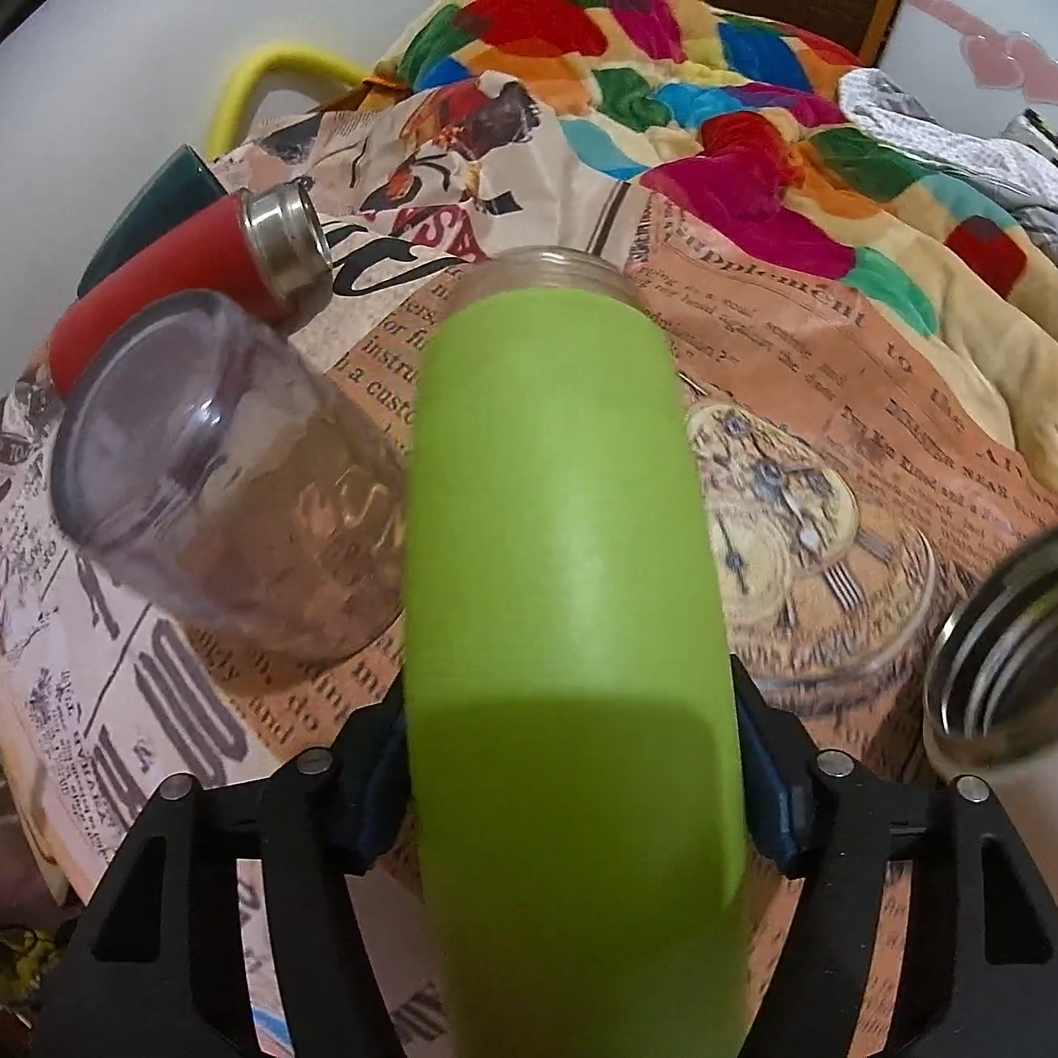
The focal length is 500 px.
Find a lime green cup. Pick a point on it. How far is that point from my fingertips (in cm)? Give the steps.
Where the fingertips would meet: pixel (572, 676), depth ≈ 12.9 cm
Lime green cup: pixel (572, 721), depth ≈ 6.9 cm
Forward = object depth − fingertip depth = 6.9 − 12.9 = -6.0 cm
Right of the fingertips ≈ 0.0 cm
Down from the fingertips ≈ -1.0 cm
Straight-line distance = √(forward² + right² + down²) = √((-6.0)² + 0.0² + (-1.0)²) = 6.1 cm
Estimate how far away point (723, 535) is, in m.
0.138
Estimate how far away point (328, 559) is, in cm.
10.2
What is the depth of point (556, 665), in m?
0.072
